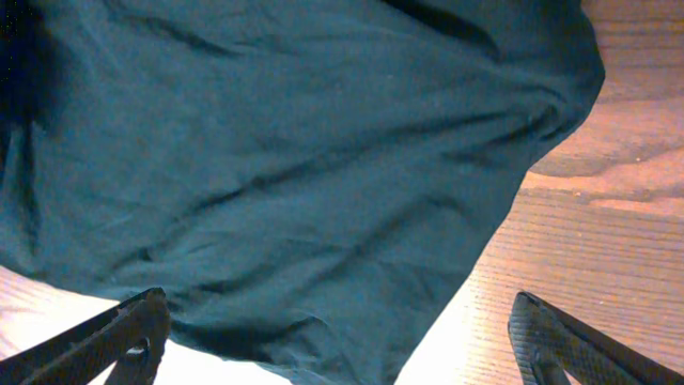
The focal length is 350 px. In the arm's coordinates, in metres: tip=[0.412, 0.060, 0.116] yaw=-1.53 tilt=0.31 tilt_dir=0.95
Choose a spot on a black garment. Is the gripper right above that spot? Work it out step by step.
Black garment: pixel (269, 164)
Where the gripper would land: (390, 200)
Error right in the image ≈ -0.079 m
Error up in the image ≈ 0.018 m
Image right, in the arm's axes = (cos(yaw), sin(yaw)) = (cos(-1.53), sin(-1.53)) = (0.041, -0.999)
Image up, in the arm's axes = (-sin(yaw), cos(yaw)) = (0.999, 0.041)
Move = error right × image right + error up × image up = -0.079 × (0.041, -0.999) + 0.018 × (0.999, 0.041) = (0.015, 0.080) m
Target = tip + move = (0.412, 0.060) + (0.015, 0.080) = (0.427, 0.140) m
Distance to move = √(0.015² + 0.080²) = 0.081 m
Lined up (within 0.02 m)? 0.081 ≥ 0.02, so no
